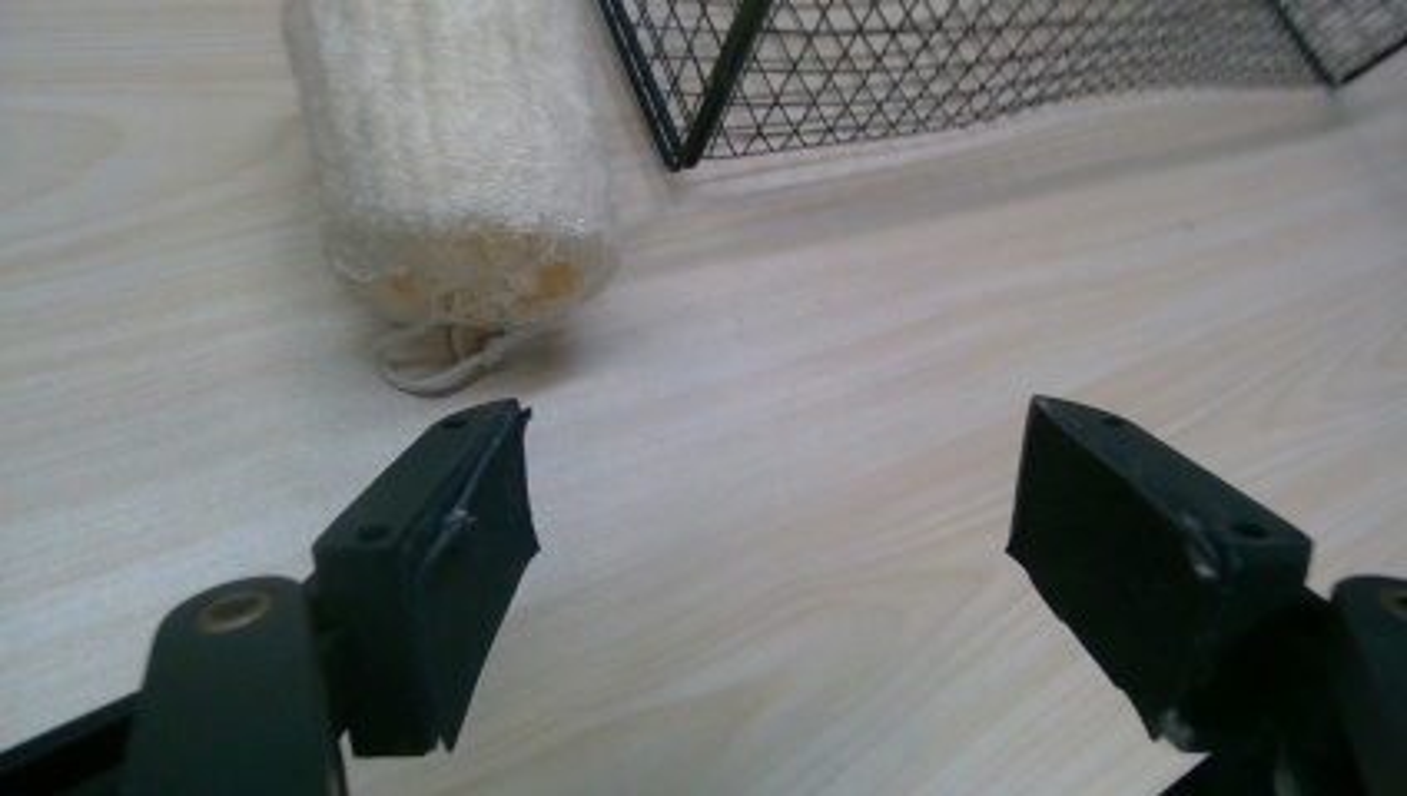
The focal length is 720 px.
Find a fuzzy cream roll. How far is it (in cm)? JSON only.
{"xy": [446, 84], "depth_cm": 13.3}
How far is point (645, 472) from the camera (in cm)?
18.2
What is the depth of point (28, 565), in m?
0.139
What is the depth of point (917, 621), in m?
0.191
